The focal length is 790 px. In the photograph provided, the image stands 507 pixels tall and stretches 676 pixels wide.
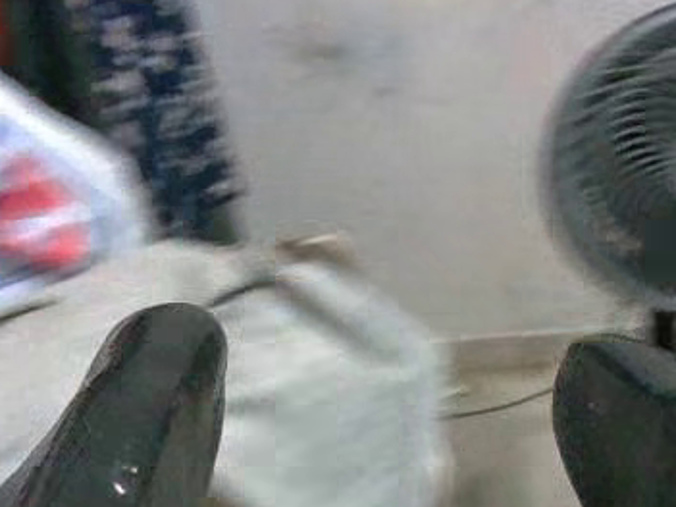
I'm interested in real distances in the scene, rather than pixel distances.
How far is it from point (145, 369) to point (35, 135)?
0.457 meters

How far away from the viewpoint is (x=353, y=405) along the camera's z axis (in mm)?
362

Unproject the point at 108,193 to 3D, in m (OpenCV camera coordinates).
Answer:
(-0.154, -0.039, 0.526)

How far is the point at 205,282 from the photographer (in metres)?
0.392

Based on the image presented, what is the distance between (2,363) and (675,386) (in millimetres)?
293

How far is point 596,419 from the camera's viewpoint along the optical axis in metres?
0.092

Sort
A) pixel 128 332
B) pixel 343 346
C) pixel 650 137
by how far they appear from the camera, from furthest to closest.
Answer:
pixel 650 137 > pixel 343 346 > pixel 128 332

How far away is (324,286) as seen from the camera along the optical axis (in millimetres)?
452

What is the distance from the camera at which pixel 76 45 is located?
1.004 metres

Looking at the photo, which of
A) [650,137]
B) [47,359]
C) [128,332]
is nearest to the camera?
[128,332]

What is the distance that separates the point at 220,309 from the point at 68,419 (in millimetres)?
318

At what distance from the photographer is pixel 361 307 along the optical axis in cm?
45.3

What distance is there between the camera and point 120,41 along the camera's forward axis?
109.0 cm

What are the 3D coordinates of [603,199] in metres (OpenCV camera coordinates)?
(0.234, -0.047, 0.687)

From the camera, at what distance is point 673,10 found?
0.644 metres

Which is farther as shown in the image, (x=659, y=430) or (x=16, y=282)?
(x=16, y=282)

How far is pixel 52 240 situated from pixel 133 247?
0.102 meters

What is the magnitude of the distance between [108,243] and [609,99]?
42.6 cm

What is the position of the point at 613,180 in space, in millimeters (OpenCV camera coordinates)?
(239, -63, 678)

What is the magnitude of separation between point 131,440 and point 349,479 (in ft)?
0.973

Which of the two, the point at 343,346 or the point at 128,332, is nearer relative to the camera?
the point at 128,332

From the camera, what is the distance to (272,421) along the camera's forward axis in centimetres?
33.4

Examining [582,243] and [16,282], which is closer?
[16,282]
